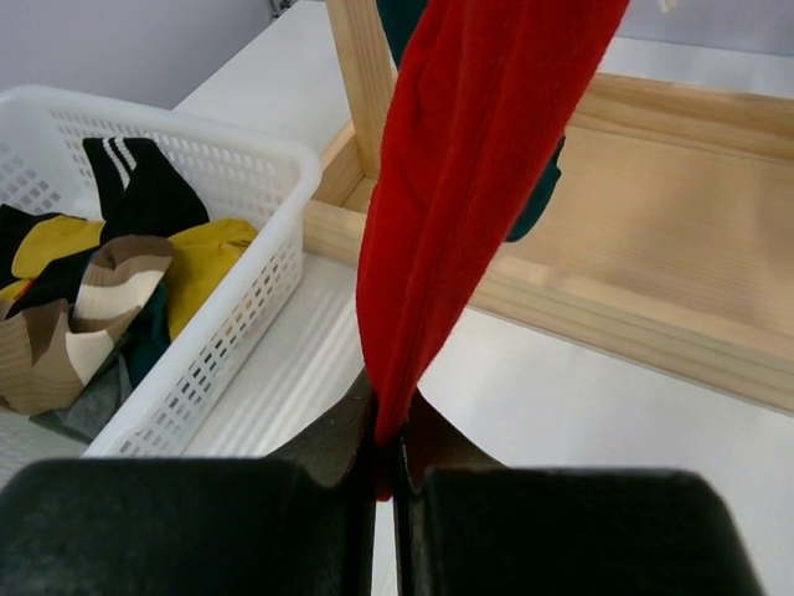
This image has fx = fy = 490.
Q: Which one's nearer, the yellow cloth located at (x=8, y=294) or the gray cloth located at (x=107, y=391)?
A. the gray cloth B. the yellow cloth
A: A
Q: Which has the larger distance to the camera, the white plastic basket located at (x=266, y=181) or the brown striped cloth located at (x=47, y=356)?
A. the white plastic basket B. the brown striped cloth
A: A
